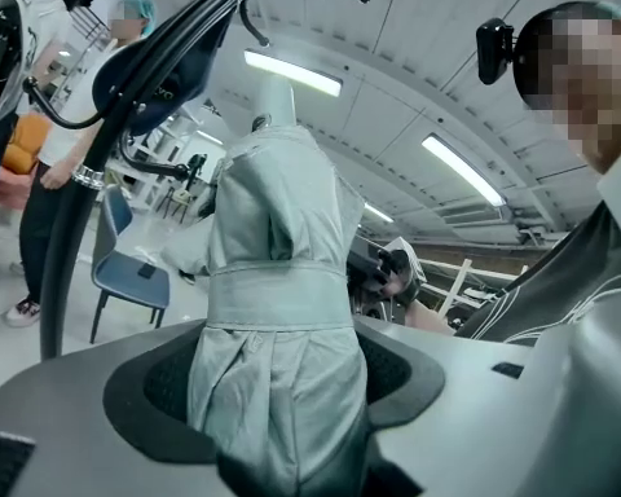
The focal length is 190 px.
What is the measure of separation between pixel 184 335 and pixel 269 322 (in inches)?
1.64

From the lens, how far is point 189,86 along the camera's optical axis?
0.21 m

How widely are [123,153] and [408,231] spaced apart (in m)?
5.03

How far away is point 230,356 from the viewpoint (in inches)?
2.93

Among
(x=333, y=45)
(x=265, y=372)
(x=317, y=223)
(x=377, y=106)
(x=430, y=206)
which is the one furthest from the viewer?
(x=430, y=206)

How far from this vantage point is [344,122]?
2.62m

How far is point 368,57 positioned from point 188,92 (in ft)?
6.66

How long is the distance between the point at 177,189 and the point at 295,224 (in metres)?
4.23

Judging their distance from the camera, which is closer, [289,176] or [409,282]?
[289,176]

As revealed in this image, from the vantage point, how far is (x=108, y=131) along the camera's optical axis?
14.5 centimetres

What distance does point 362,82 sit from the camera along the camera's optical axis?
67.70 inches

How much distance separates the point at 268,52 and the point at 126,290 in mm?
2748

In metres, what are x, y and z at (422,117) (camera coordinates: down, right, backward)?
(-1.406, 1.314, -1.803)

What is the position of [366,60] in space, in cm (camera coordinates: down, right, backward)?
(-170.5, 60.5, -133.3)

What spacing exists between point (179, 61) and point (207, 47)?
54 millimetres

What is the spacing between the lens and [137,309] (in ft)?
3.54

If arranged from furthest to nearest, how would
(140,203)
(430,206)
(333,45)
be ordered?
(430,206) → (140,203) → (333,45)

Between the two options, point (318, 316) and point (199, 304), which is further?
point (199, 304)

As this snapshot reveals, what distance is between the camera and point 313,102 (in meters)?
2.45

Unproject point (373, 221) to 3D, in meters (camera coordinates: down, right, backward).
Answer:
(-0.583, 1.443, -4.438)

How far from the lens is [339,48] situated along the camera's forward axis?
130.7cm

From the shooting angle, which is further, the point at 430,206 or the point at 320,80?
the point at 430,206

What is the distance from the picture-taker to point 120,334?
824 millimetres
